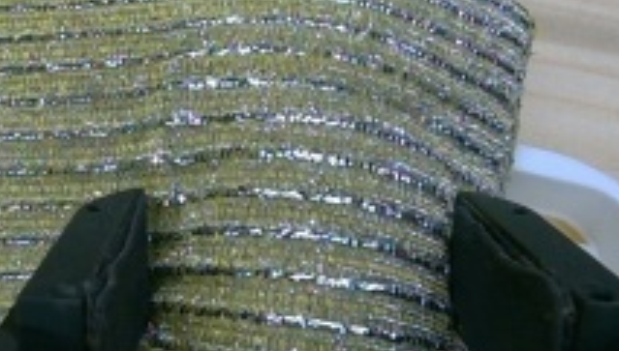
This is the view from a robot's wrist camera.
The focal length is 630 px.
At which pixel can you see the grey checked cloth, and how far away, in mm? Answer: I don't see any grey checked cloth in this image.
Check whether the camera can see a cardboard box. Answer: No.
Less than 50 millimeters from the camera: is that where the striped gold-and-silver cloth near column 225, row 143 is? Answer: No.
